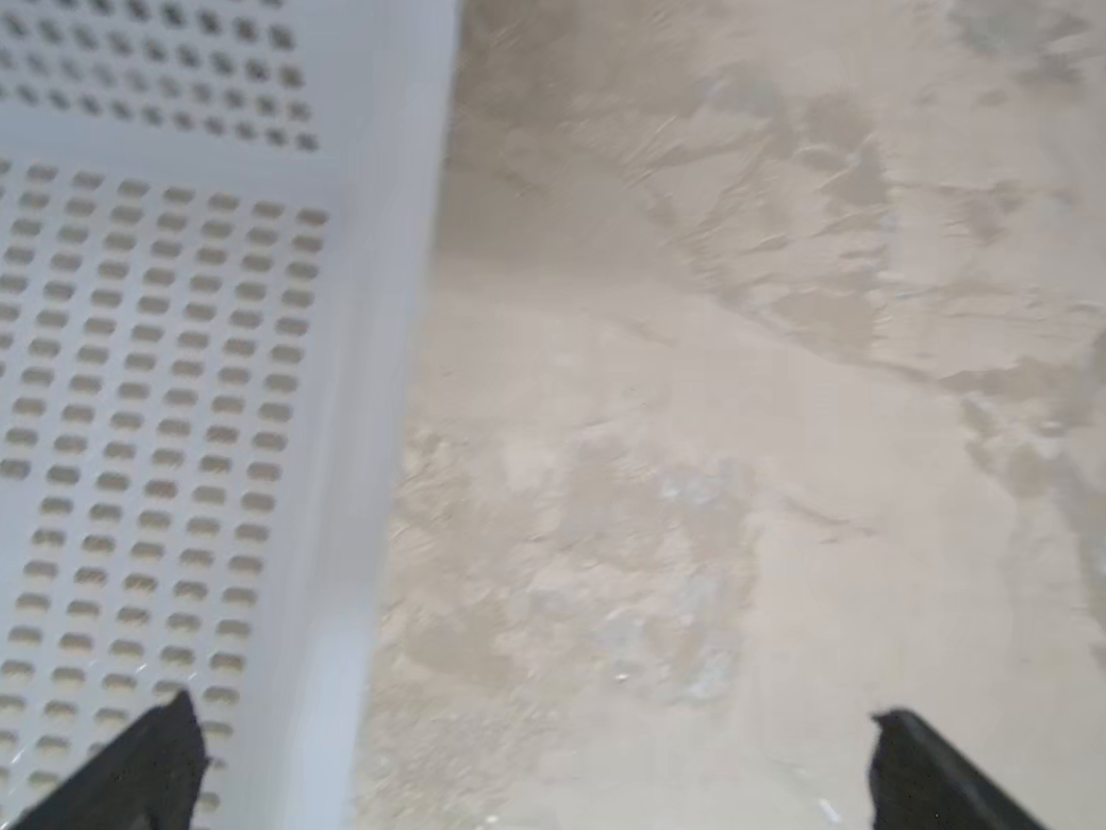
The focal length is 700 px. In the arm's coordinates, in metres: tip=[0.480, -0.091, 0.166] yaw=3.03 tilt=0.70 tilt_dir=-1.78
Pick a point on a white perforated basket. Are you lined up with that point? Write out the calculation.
White perforated basket: pixel (15, 51)
Going straight down, the gripper lands at: (489, 620)
Offset right in the image ≈ -0.149 m
Offset up in the image ≈ 0.164 m
Image right, in the arm's axes = (cos(yaw), sin(yaw)) = (cos(3.03), sin(3.03)) = (-0.994, 0.111)
Image up, in the arm's axes = (-sin(yaw), cos(yaw)) = (-0.111, -0.994)
Move = offset right × image right + offset up × image up = -0.149 × (-0.994, 0.111) + 0.164 × (-0.111, -0.994) = (0.130, -0.180) m
Goal = tip + move = (0.480, -0.091) + (0.130, -0.180) = (0.610, -0.271) m
Distance to move = √(0.130² + (-0.180)²) = 0.222 m
Lined up (within 0.02 m)? 0.222 ≥ 0.02, so no
